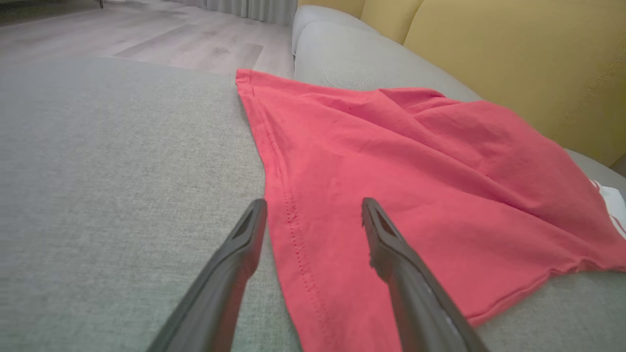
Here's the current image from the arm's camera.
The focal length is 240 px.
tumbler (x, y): tumbler not visible
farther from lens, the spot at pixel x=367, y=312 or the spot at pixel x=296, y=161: the spot at pixel x=296, y=161
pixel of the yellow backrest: x=489, y=48
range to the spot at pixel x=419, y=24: 1270 mm
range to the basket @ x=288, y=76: not visible
